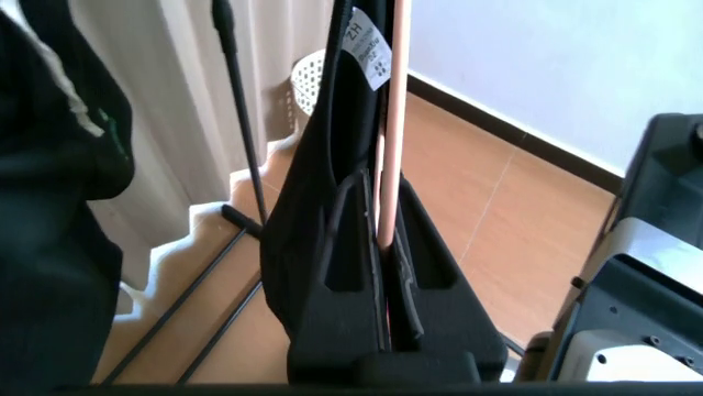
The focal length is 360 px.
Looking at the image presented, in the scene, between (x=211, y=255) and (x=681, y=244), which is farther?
(x=211, y=255)

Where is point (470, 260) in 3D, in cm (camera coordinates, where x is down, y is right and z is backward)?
(21.9, 43.5, -126.3)

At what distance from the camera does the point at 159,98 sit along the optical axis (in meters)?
0.82

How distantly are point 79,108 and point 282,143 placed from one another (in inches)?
42.59

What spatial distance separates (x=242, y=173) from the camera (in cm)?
132.6

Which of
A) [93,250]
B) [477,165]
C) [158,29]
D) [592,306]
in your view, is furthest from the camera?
[477,165]

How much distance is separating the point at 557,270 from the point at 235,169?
1200 millimetres

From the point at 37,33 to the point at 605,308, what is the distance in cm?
58.4

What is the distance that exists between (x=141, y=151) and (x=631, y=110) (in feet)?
5.11

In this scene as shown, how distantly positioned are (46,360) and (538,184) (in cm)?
158.3

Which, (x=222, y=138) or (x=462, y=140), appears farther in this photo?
(x=462, y=140)

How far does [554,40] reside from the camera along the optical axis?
1224 mm

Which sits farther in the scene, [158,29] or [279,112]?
[279,112]

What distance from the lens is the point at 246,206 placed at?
4.264 feet

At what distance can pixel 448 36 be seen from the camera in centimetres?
145.0

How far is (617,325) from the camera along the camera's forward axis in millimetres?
320

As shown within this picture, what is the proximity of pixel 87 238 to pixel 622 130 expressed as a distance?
1.62 m

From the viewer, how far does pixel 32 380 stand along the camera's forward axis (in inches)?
13.01

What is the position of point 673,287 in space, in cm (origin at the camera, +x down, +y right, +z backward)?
(8.1, 29.6, -32.1)

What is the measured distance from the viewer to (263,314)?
3.598 feet

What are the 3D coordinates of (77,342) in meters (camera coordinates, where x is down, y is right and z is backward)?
(0.161, -0.301, -0.395)

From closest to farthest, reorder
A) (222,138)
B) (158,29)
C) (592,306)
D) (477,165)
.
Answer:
(592,306) → (158,29) → (222,138) → (477,165)

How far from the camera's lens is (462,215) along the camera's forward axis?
1371mm
